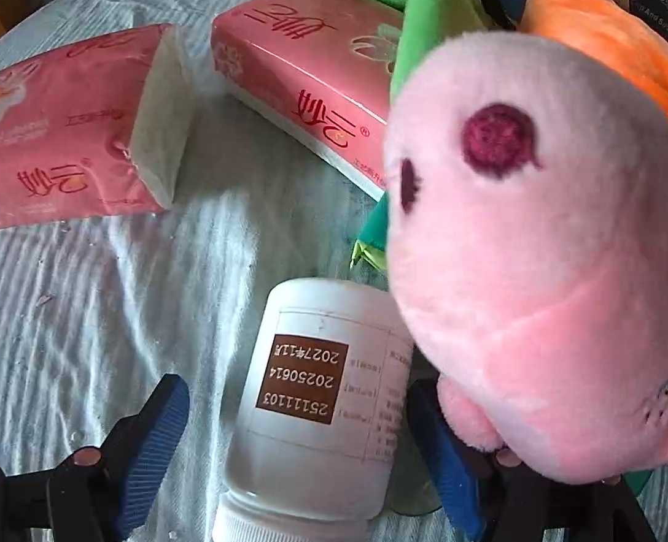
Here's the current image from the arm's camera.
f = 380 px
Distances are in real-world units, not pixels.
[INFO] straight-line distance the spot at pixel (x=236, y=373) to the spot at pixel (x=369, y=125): 98 mm
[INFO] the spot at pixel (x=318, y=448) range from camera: 80 mm
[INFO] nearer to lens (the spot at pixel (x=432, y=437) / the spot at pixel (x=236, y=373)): The spot at pixel (x=432, y=437)
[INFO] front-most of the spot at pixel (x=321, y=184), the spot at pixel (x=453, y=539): The spot at pixel (x=453, y=539)
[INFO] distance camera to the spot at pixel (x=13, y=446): 99 mm
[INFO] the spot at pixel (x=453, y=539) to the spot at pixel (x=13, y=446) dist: 177 mm
